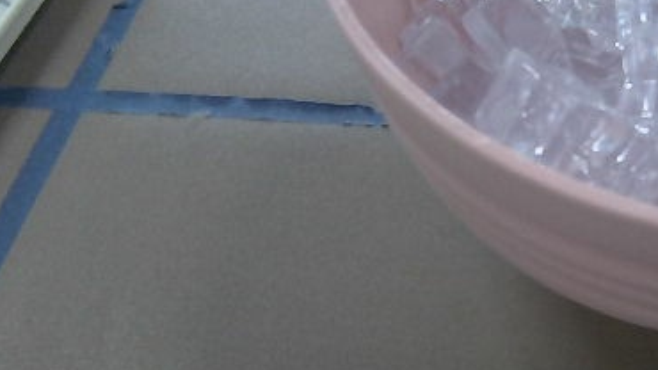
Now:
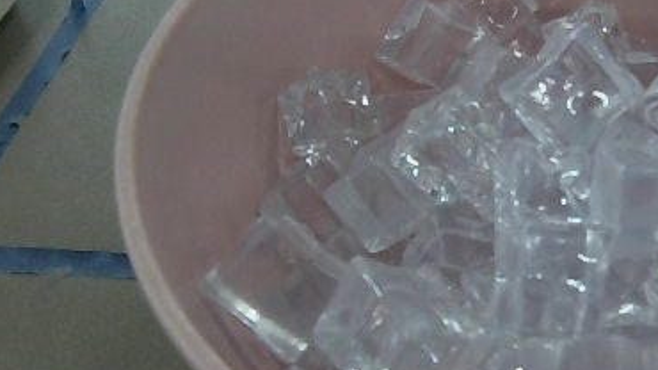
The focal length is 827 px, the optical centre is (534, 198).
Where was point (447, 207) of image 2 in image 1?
[568, 32]
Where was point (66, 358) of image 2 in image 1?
[217, 183]
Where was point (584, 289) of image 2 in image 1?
out of view
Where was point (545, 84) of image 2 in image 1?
out of view
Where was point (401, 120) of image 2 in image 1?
out of view
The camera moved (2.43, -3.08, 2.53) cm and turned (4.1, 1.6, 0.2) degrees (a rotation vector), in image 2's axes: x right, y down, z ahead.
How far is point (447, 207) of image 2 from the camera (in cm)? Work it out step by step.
In image 1: (568, 32)
Lens distortion: small
Corrected for the turn = (568, 32) rotated by (-4.1, -1.6, -0.2) degrees = (544, 93)
Parallax in y = 93 - 207 = -114 px
Pixels from centre = 93 - 198 = -105 px
Depth = (focal length * move down - pixels from centre * move ahead) / parallax = (827 * (-3.08) - (-105) * 2.53) / (-114) = (-2547.16 - (-265.65)) / (-114) = -2281.51 / (-114) = 20.0 cm
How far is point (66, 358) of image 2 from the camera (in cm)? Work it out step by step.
In image 1: (217, 183)
Lens distortion: small
Corrected for the turn = (217, 183) rotated by (-4.1, -1.6, -0.2) degrees = (190, 244)
Parallax in x = 190 - 66 = 124 px
Pixels from centre = 190 - 534 = -344 px
Depth = (focal length * move right - pixels from centre * move ahead) / parallax = (827 * 2.43 - (-344) * 2.53) / 124 = (2009.61 - (-870.32)) / 124 = 2879.93 / 124 = 23.2 cm
